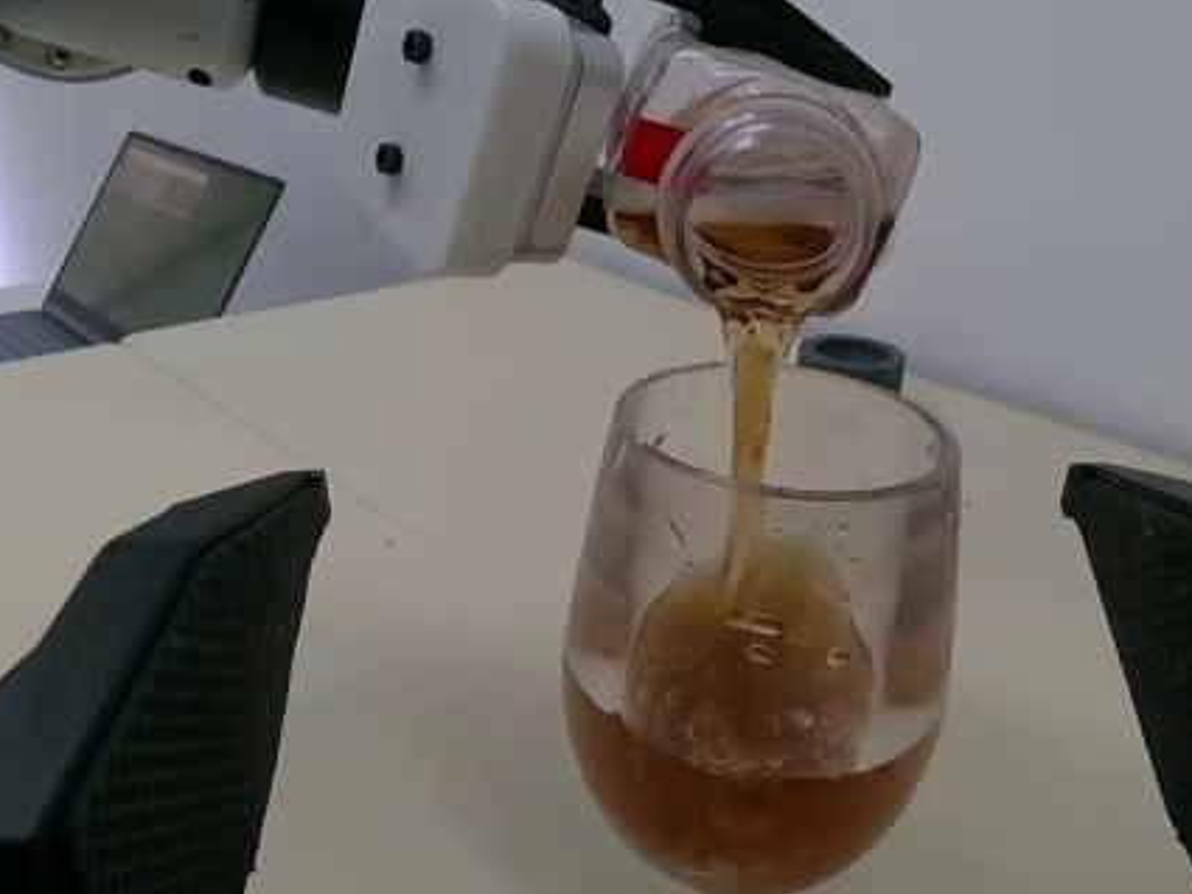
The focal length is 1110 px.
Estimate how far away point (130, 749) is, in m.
0.063
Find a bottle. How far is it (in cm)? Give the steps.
Pixel: (761, 177)
Edges: (613, 130), (886, 241)
Apparent size = sqrt((886 - 613)**2 + (241 - 130)**2) = 295 px
Real size ~ 5.2 cm
Depth = focal length * real size / apparent size = 1110 * 5.2 / 295 = 19.6 cm
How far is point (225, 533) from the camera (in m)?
0.080
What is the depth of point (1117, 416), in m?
0.652
